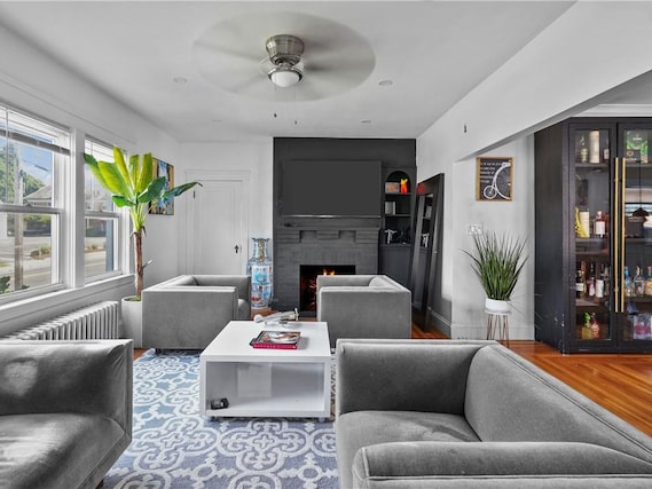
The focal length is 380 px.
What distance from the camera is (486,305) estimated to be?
3875 millimetres

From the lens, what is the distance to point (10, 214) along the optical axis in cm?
278

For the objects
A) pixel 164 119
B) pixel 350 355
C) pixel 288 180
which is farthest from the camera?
pixel 288 180

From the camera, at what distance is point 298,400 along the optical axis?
7.70ft

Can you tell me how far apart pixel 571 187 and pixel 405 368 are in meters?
3.14

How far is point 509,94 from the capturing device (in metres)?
3.04

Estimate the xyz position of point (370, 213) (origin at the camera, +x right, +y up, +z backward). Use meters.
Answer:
(0.66, 0.46, -5.68)

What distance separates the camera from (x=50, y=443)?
1.31 meters

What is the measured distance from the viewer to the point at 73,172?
3.39 metres

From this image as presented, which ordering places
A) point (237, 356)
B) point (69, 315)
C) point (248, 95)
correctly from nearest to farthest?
point (237, 356), point (69, 315), point (248, 95)

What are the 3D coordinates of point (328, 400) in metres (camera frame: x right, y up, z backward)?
(0.01, -0.93, -2.28)

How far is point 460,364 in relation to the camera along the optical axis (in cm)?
166

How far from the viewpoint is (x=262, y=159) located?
6068 mm

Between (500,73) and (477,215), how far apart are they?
1.59m

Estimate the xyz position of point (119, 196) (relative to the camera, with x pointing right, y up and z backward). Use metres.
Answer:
(-2.04, 0.48, -3.69)

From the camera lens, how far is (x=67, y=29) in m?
2.53

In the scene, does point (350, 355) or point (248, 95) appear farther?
point (248, 95)

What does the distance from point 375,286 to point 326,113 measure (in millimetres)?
2147

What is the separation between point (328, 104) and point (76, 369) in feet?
11.4

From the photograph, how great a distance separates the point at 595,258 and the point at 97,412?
433 cm

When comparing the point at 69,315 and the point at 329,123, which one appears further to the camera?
the point at 329,123

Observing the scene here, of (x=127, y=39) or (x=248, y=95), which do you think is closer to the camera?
(x=127, y=39)

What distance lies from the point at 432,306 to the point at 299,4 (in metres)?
3.96
